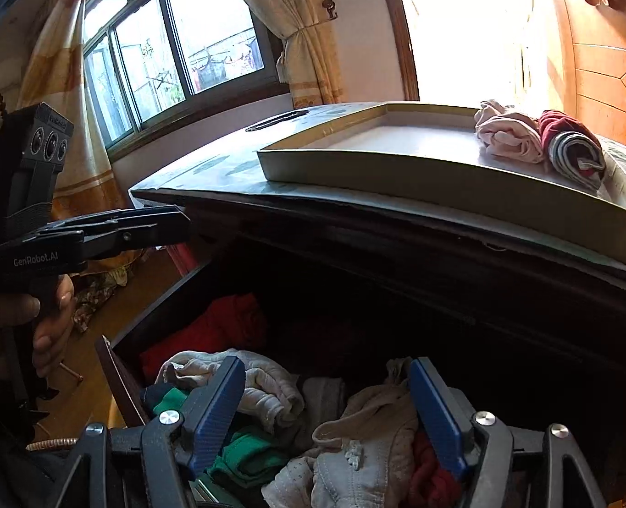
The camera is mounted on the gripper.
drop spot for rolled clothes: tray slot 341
[request] Can you tell how far point (160,75) is from the camera in centimetres? Round it.
[reply] 131 centimetres.
[request] Give me the range from the camera to the open drawer located at (113,360). In centimetres, please. Round it.
[reply] 20 centimetres.
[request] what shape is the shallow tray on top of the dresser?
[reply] rectangular with low sides
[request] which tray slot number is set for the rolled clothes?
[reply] The rolled clothes go in tray slot 341.
[request] How far away from the viewer does point (444,395) sit in centimetres? Round it.
[reply] 8 centimetres.
[request] Depth reading at point (495,401) in centimetres? Round it.
[reply] 17 centimetres.
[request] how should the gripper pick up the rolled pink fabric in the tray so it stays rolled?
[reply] Grip it gently around the middle of the roll and lift it straight up so it doesn't unravel.
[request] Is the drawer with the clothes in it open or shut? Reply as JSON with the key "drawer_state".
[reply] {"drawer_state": "open"}
